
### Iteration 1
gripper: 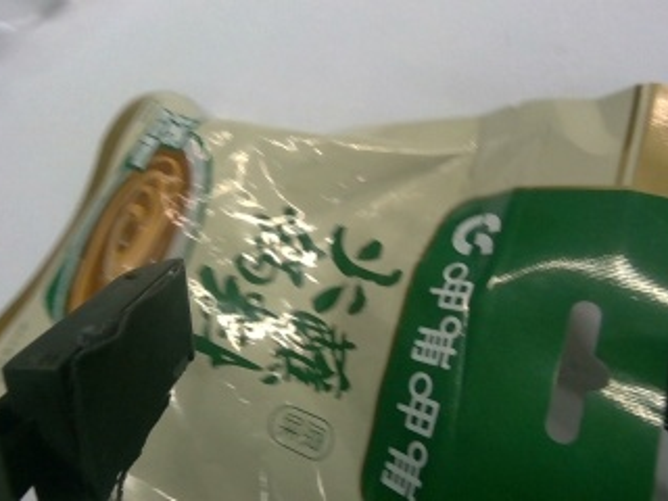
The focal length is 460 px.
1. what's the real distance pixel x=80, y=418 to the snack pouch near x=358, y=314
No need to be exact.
65 mm.
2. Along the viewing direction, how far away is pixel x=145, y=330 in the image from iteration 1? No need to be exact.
78 mm.

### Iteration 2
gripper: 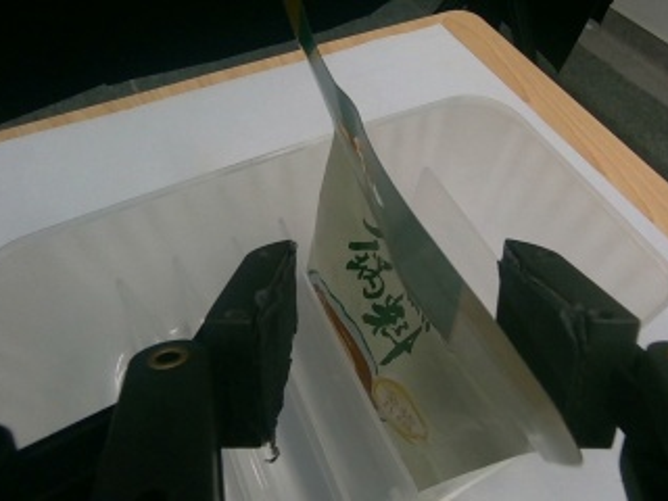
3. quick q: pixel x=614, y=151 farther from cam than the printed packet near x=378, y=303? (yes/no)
Yes.
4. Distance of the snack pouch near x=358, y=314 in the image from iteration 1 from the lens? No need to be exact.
113 mm.

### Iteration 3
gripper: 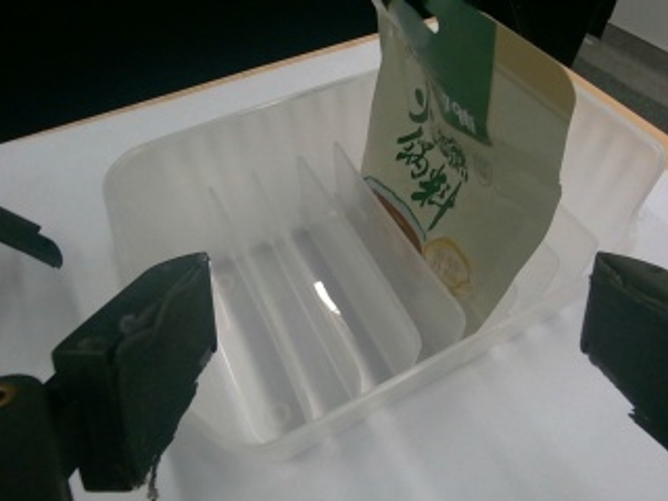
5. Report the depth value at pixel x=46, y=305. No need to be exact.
277 mm.
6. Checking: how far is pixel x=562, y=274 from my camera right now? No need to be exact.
222 mm.
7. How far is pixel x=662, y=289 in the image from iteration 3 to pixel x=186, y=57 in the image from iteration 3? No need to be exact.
714 mm.

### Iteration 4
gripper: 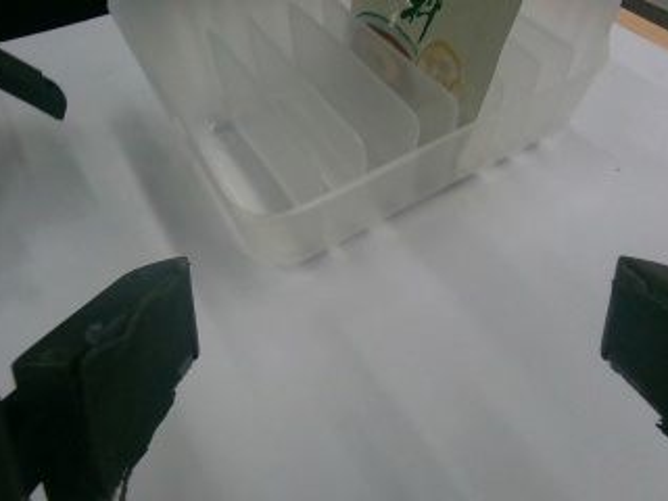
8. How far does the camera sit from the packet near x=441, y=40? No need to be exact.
208 mm.
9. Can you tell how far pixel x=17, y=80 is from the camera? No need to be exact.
234 mm.
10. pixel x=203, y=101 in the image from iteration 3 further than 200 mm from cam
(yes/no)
Yes.
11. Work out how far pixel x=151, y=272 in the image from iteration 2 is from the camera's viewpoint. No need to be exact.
208 mm.
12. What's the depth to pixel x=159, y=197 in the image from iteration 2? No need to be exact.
186 mm.
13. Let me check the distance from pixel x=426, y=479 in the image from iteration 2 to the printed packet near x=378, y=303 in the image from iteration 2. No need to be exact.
67 mm.
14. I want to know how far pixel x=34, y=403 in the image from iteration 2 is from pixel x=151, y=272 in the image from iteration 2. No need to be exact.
65 mm.
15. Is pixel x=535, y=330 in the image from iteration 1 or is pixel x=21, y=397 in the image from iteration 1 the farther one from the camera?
Pixel x=535, y=330 in the image from iteration 1.
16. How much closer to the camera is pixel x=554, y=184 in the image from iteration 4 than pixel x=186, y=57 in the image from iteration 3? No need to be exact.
416 mm.
